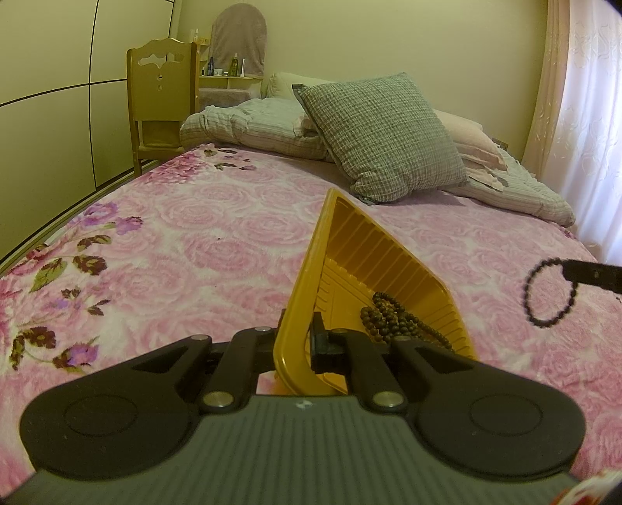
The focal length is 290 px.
Depth ordering question: point (x=411, y=367) in front of point (x=78, y=321) relative to the camera?
yes
What distance is point (x=126, y=27) from the camera at? Roughly is fine.
112 centimeters
Quick check: how far is point (x=78, y=321) from point (x=126, y=27)? Roughly is fine.
186 centimeters
please estimate depth for point (x=117, y=54)
Roughly is fine.
116 centimeters
What's the front-to-back distance from point (x=289, y=124) to point (x=487, y=112), relative to the camera? Roughly is fine.
83 centimeters
Say the depth of point (x=165, y=190). Roughly is fine.
56 centimeters
Estimate how far point (x=165, y=190) lies from point (x=289, y=124) in the physical scene. Roughly is fine.
50 centimeters
Next, the distance between point (x=411, y=367) and point (x=117, y=54). Roughly is fine.
196 centimeters
